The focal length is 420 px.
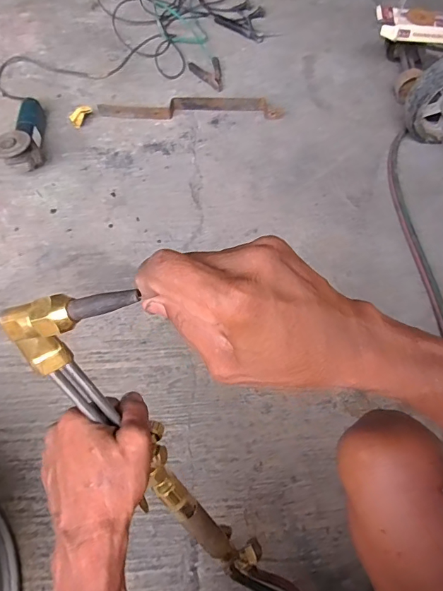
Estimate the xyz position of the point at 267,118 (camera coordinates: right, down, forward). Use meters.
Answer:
(0.134, -0.508, 1.205)

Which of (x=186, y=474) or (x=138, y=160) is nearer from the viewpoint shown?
(x=186, y=474)

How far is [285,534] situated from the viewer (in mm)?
671

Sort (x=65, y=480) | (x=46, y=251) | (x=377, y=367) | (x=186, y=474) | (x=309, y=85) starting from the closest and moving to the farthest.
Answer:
(x=377, y=367) < (x=65, y=480) < (x=186, y=474) < (x=46, y=251) < (x=309, y=85)

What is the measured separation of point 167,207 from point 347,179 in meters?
0.469

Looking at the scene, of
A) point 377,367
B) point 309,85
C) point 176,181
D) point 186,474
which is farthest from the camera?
point 309,85

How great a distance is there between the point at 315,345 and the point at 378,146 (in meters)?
1.076

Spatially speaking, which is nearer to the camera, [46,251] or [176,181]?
[46,251]

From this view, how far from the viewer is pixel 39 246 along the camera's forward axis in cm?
99.0

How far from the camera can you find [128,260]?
964 mm

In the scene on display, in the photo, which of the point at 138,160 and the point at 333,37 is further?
the point at 333,37

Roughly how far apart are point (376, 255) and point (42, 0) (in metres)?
1.542

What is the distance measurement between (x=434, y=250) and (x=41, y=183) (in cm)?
97.7

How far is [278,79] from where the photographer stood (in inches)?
51.07

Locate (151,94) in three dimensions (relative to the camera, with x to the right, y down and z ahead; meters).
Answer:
(-0.211, -0.616, 1.316)

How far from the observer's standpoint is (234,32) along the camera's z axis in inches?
56.70

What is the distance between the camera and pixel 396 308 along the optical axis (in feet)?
2.943

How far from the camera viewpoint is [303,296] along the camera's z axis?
0.222 meters

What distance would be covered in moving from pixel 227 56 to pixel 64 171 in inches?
26.48

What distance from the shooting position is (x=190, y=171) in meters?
1.114

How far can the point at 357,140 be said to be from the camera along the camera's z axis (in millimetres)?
1157

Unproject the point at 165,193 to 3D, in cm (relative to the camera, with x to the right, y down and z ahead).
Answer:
(-13.7, -25.7, 107.2)

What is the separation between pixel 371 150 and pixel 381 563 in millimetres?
1023
